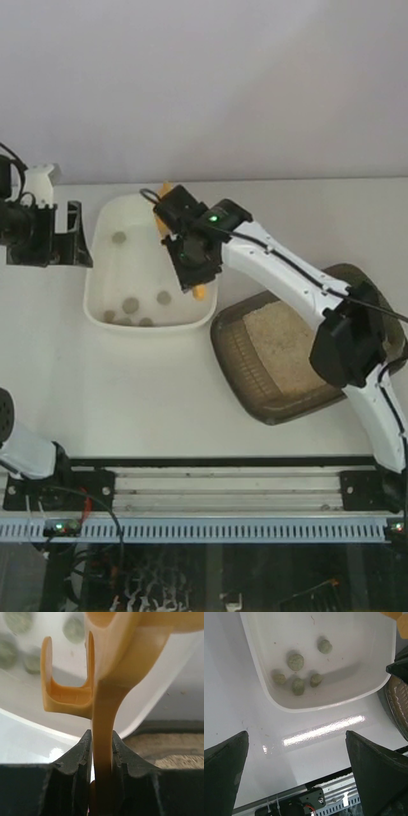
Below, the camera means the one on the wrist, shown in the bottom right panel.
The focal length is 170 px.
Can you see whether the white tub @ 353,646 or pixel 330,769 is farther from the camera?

It would be pixel 330,769.

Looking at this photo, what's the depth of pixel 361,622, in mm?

It's roughly 380 mm from the lens.

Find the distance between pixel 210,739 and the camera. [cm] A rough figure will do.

36 cm or so.

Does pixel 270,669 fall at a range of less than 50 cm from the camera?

yes

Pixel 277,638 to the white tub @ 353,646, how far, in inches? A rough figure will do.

Close to 7 in.

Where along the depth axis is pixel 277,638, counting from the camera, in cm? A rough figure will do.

The depth is 34 cm.

